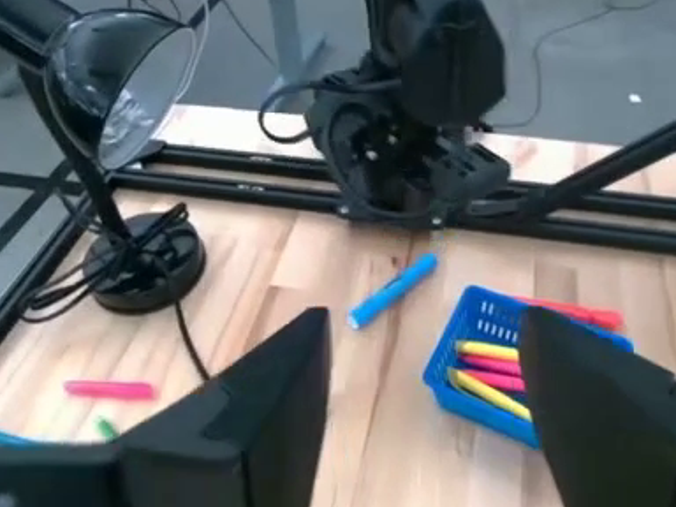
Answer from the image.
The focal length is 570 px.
### Suppose the image is mirrored across its vertical midline. Is the blue tray at (x=488, y=312) then left or right of centre?
Left

### If this photo were cut into a left photo and a right photo, which one, right or left, would the blue tray at (x=488, y=312) mostly fit into?
Right

